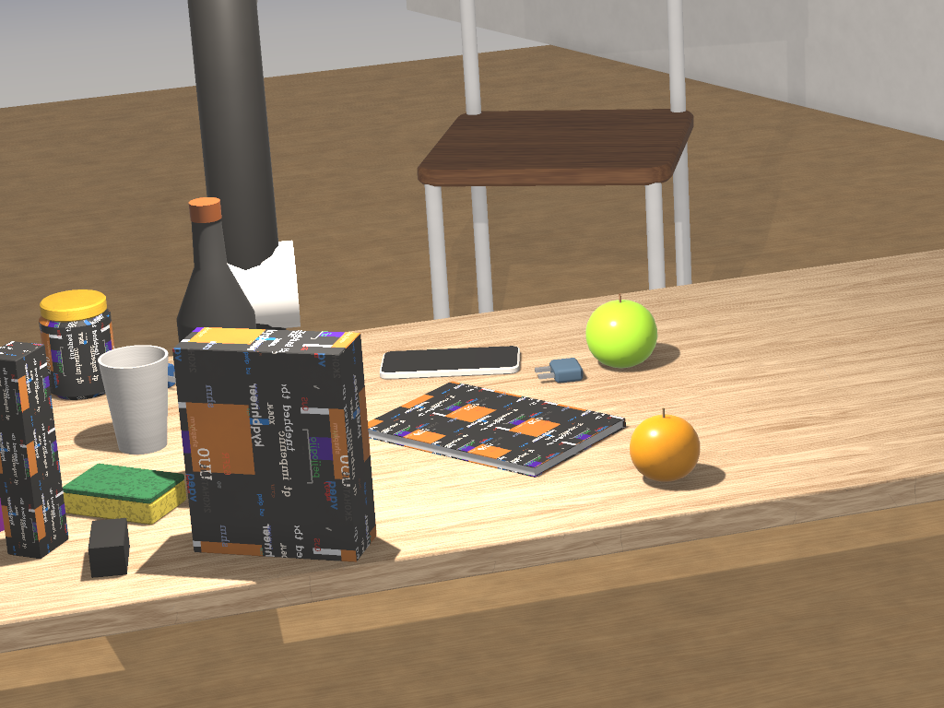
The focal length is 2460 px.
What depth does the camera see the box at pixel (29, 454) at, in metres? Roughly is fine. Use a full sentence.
The distance between the lens and the box at pixel (29, 454) is 2.3 m.
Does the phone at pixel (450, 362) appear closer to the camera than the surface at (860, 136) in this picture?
Yes.
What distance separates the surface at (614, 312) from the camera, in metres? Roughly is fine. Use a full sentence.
The surface at (614, 312) lies at roughly 2.7 m from the camera.
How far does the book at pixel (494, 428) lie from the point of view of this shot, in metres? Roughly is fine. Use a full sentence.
The scene depth at the book at pixel (494, 428) is 2.5 m.
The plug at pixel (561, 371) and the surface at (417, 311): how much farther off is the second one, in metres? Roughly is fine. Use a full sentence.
The depth of the surface at (417, 311) exceeds that of the plug at pixel (561, 371) by 2.3 m.
